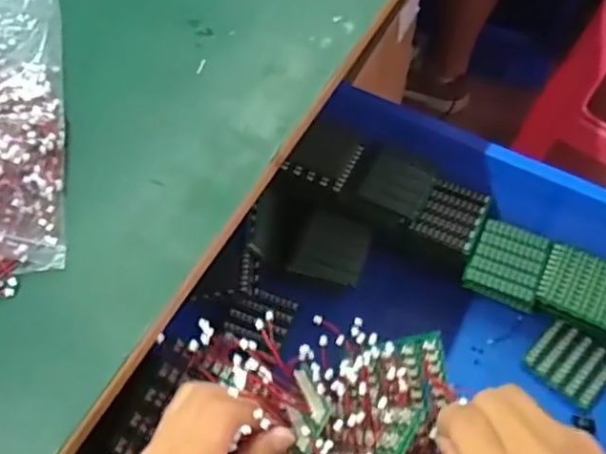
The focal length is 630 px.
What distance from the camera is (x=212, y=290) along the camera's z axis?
29.78 inches

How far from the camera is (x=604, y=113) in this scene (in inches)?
61.74

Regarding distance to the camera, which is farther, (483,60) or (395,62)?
(483,60)

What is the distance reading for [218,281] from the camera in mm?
758

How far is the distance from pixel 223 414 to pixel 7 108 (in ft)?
0.835

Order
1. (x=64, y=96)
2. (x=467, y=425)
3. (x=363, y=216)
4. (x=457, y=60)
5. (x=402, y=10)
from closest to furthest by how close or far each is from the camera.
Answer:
1. (x=467, y=425)
2. (x=64, y=96)
3. (x=363, y=216)
4. (x=402, y=10)
5. (x=457, y=60)

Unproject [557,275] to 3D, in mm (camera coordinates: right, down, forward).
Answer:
(294, 56, 724)

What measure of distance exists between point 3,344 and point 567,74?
3.575ft

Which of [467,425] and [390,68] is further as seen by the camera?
[390,68]

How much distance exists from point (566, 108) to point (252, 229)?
72.5 centimetres

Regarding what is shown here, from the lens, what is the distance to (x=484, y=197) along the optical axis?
2.504 feet

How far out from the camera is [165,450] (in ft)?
1.061

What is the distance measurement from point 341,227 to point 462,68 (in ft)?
2.299

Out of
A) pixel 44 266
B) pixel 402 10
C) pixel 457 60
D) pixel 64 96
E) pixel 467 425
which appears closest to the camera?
pixel 467 425

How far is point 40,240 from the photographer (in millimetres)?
391

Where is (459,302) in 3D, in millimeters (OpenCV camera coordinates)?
(190, 92, 761)

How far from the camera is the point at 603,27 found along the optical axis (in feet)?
3.449

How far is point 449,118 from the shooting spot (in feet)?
4.454

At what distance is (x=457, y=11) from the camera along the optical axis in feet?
3.800

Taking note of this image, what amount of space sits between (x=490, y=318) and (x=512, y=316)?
0.027 m

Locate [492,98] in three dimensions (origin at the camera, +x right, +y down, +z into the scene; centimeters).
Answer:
(42.3, -28.6, 139.5)

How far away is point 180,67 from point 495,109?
3.530 feet

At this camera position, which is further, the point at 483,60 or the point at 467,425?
the point at 483,60
